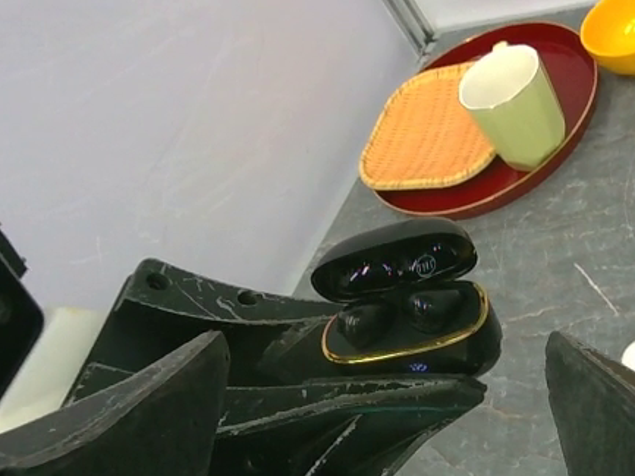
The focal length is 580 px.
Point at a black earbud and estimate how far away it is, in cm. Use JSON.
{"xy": [430, 309], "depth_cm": 16.6}
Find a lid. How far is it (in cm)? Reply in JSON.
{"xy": [401, 255], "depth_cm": 17.2}
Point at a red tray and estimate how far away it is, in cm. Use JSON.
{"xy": [499, 185], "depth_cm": 61.6}
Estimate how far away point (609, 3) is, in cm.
60.9
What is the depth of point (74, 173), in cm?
59.6
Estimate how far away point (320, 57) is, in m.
0.804
